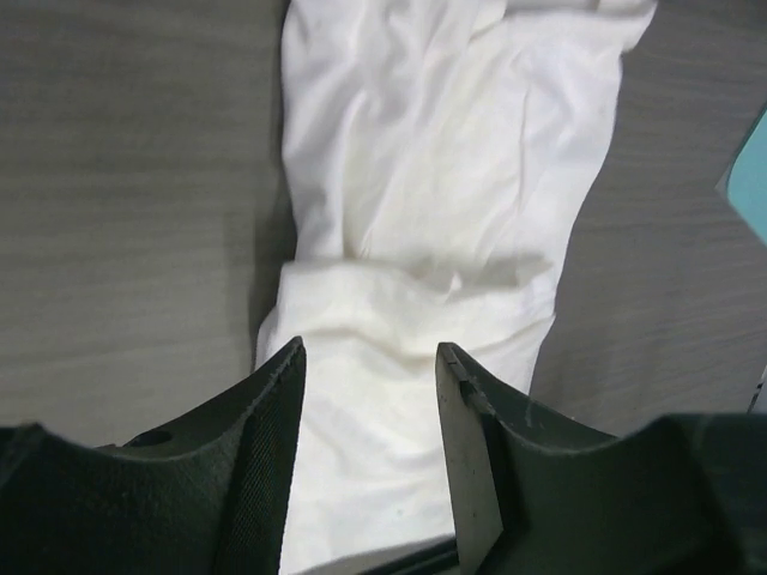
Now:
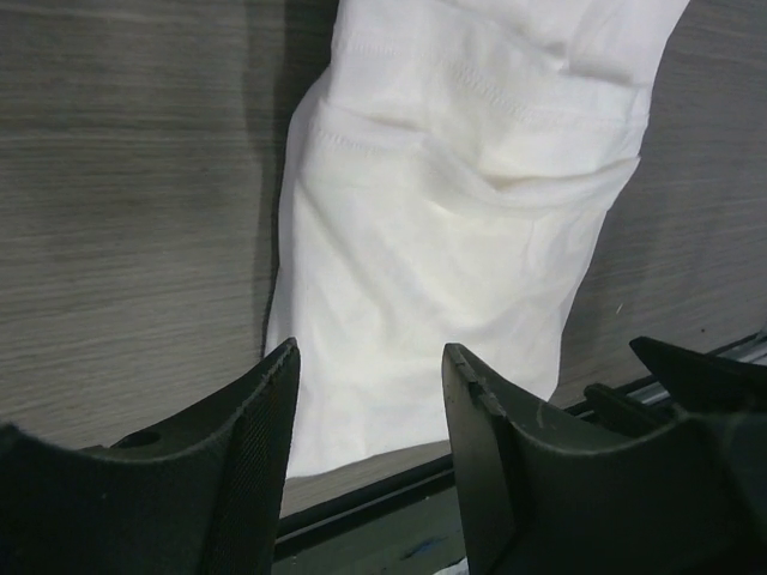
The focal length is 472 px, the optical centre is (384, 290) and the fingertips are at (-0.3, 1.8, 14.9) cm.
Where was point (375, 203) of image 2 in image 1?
[324, 379]
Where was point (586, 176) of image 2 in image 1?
[498, 345]
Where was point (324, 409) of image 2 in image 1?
[293, 524]
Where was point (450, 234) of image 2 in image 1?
[388, 391]
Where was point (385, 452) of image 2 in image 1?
[348, 555]
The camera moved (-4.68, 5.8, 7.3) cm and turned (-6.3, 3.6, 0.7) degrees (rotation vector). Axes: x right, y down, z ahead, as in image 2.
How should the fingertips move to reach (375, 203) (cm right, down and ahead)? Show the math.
Match in image 1: (324, 379)
Lens distortion: small
With the camera's turn undone = (324, 379) rotated by (6.3, -3.6, -0.7) degrees = (295, 328)
Disparity in y = 328 − 203 = 125 px
Pixels from centre = 328 − 290 = 38 px
Depth = (focal length × move down − pixels from centre × move ahead) ÷ disparity = (472 × 5.8 − 38 × 7.3) ÷ 125 = (2737.6 − 277.4) ÷ 125 = 2460.2 ÷ 125 = 19.7 cm
Right of the camera = (x − centre x) × depth ÷ focal length = (375 − 384) × 19.7 ÷ 472 = -0.4 cm
Down from the camera = (y − centre y) × depth ÷ focal length = (203 − 290) × 19.7 ÷ 472 = -3.6 cm
From the fingertips = (right, down, depth) − fingertips = (-0.4, -3.6, 19.7) − (-0.3, 1.8, 14.9) = (-0.1, -5.4, 4.8) cm
Would the fingertips close on that exact spot? no
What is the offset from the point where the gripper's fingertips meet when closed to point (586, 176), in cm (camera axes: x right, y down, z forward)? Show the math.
Match in image 1: (498, 345)
Lens distortion: small
With the camera's turn undone = (498, 345) rotated by (6.3, -3.6, -0.7) degrees = (467, 291)
Disparity in x = 467 − 586 = -119 px
Pixels from centre = 467 − 384 = 83 px
Depth = (focal length × move right − pixels from centre × move ahead) ÷ disparity = (472 × (-4.68) − 83 × 7.3) ÷ (-119) = (-2208.96 − 605.9) ÷ (-119) = -2814.86 ÷ (-119) = 23.7 cm
Right of the camera = (x − centre x) × depth ÷ focal length = (586 − 384) × 23.7 ÷ 472 = 10.1 cm
Down from the camera = (y − centre y) × depth ÷ focal length = (176 − 290) × 23.7 ÷ 472 = -5.7 cm
From the fingertips = (right, down, depth) − fingertips = (10.1, -5.7, 23.7) − (-0.3, 1.8, 14.9) = (10.4, -7.5, 8.8) cm
Would the fingertips close on that exact spot? no
